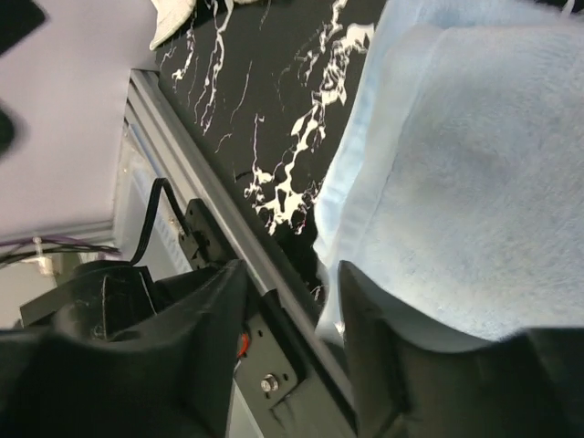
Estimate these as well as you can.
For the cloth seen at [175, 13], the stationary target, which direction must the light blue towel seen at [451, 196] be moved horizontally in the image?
left

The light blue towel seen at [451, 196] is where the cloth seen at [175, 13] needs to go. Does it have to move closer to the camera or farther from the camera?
closer

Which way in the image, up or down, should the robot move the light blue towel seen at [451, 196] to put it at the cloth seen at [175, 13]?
up

